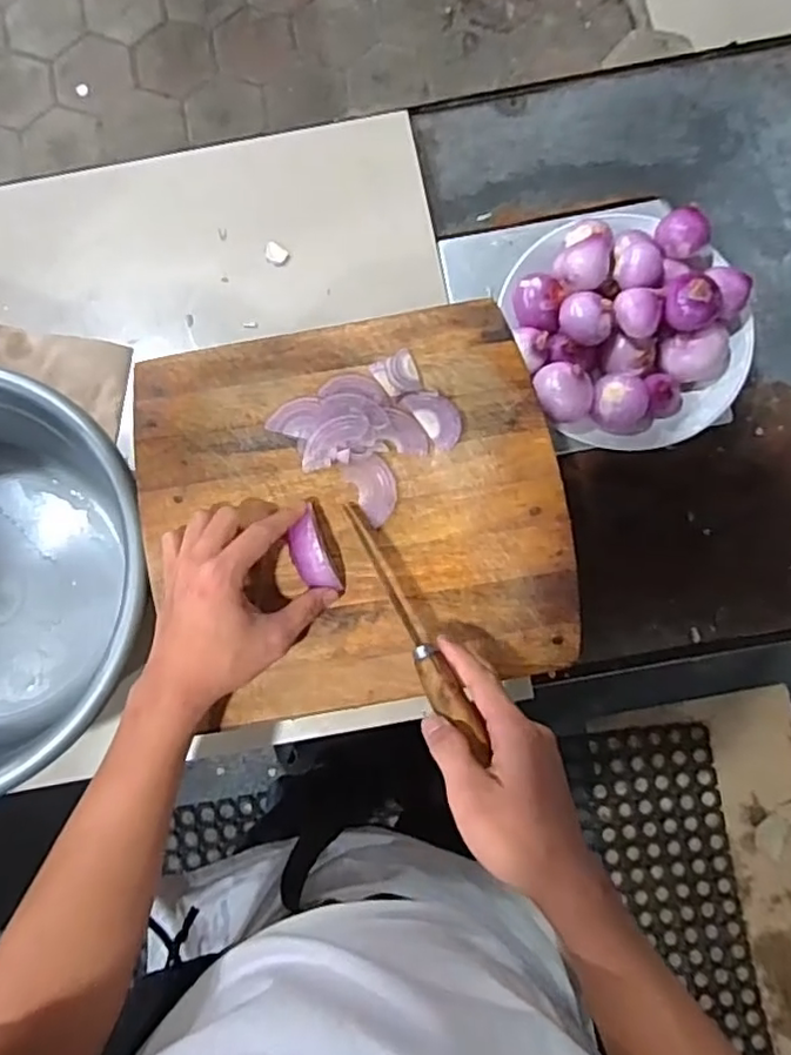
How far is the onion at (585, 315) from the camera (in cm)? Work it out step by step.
Edge pixels: (586, 291), (586, 347)
True size ≈ 4.9 cm
Size in pixels = 347 - 291 = 56 px
Focal length ≈ 700 px
Distance = focal length * true size / size in pixels = 700 * 4.9 / 56 = 61.3 cm
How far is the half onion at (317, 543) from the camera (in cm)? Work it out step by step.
Edge pixels: (305, 504), (343, 591)
True size ≈ 6.7 cm
Size in pixels = sqrt((343 - 305)^2 + (591 - 504)^2) = 95 px
Distance = focal length * true size / size in pixels = 700 * 6.7 / 95 = 49.4 cm
